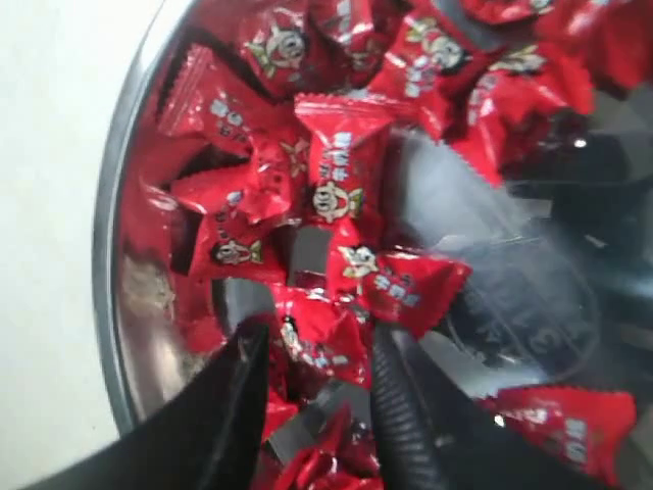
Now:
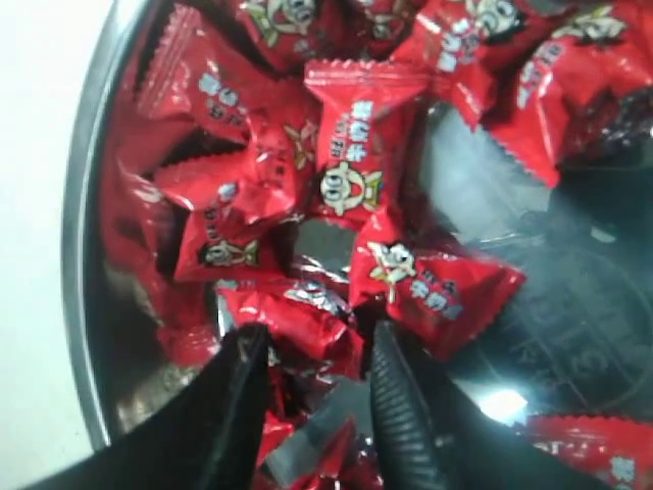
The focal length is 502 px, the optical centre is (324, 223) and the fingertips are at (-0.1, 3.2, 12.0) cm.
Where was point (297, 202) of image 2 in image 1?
[293, 206]
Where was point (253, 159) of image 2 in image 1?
[255, 170]
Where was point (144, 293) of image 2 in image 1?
[162, 290]
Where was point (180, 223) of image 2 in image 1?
[192, 227]
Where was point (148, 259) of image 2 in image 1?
[165, 260]
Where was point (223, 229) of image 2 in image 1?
[232, 229]
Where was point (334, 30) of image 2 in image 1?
[320, 64]
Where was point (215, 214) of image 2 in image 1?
[225, 217]
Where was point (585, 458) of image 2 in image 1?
[544, 422]
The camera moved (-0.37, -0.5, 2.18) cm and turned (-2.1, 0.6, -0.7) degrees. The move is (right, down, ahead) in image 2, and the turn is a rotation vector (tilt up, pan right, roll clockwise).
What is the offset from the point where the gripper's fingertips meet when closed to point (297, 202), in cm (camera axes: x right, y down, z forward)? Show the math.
Same point in image 1: (293, 206)
Lens distortion: small
With the camera's turn undone = (293, 206) rotated by (2.1, -0.6, 0.7) degrees = (288, 187)
Parallax in y = 187 - 202 = -15 px
Pixels from centre = 187 - 223 = -36 px
Depth = (focal length · move down - pixels from centre · move ahead) / parallax = (502 · (-0.5) - (-36) · 2.18) / (-15) = (-251 - (-78.48)) / (-15) = -172.52 / (-15) = 11.5 cm
Right of the camera = (x - centre x) · depth / focal length = (297 - 324) · 11.5 / 502 = -0.6 cm
Down from the camera = (y - centre y) · depth / focal length = (202 - 223) · 11.5 / 502 = -0.5 cm
Offset = (right, down, depth) - fingertips = (-0.6, -0.5, 11.5) - (-0.1, 3.2, 12.0) = (-0.5, -3.7, -0.5) cm
Between the fingers? no
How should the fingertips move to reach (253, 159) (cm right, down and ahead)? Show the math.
Same point in image 1: (255, 170)
Lens distortion: small
With the camera's turn undone = (255, 170) rotated by (2.1, -0.6, 0.7) degrees = (250, 150)
Parallax in y = 150 - 159 = -9 px, too small to triangulate
Estimated depth ≈ 12.0 cm
Right of the camera = (x - centre x) · depth / focal length = (253 - 324) · 12.0 / 502 = -1.7 cm
Down from the camera = (y - centre y) · depth / focal length = (159 - 223) · 12.0 / 502 = -1.5 cm
Offset = (right, down, depth) - fingertips = (-1.7, -1.5, 12.0) - (-0.1, 3.2, 12.0) = (-1.6, -4.7, 0.0) cm
Between the fingers? no
